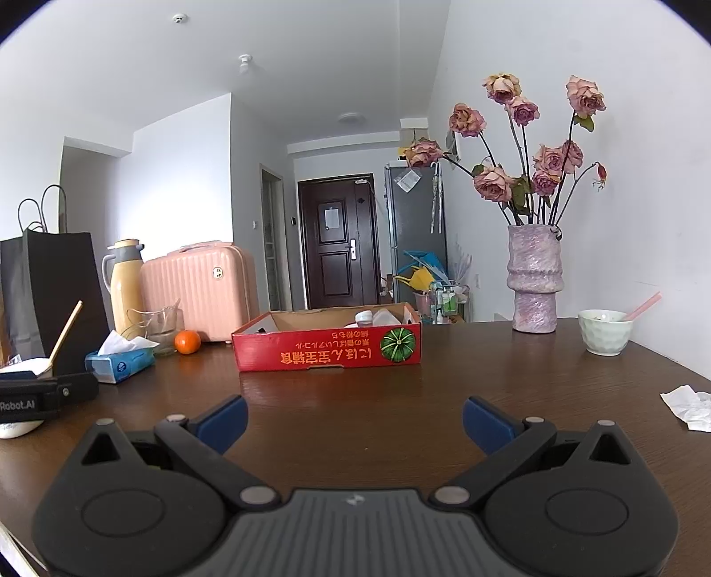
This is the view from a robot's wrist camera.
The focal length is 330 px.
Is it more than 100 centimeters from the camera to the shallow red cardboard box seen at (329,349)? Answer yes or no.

no

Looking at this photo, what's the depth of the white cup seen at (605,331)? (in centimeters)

roughly 46 centimeters

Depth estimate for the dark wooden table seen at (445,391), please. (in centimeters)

roughly 43 centimeters

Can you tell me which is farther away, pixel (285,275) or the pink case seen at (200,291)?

pixel (285,275)

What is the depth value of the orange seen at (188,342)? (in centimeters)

roughly 69 centimeters

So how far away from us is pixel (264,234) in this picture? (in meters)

roughly 3.89 meters

